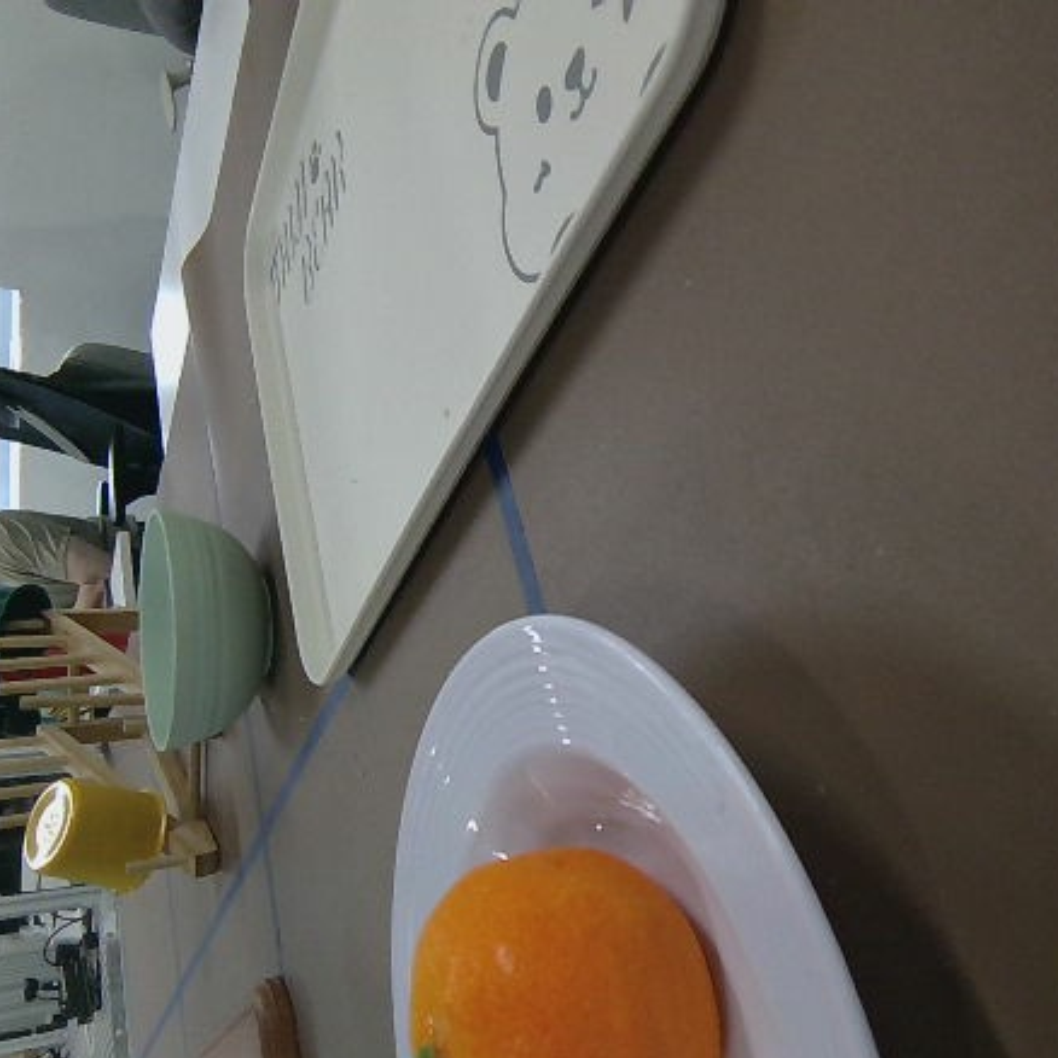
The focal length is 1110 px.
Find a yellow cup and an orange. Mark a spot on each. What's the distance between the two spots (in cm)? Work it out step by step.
Yellow cup: at (88, 827), depth ≈ 75.9 cm
Orange: at (566, 1008), depth ≈ 21.3 cm
Gap across the image ≈ 36.8 cm
Depth gap = 75.9 - 21.3 = 54.6 cm
Straight-line distance = √(gap across the image² + depth gap²) = √(36.8² + 54.6²) = 65.8 cm
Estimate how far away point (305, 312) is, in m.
0.532
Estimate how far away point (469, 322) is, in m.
0.361
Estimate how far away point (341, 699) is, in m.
0.509
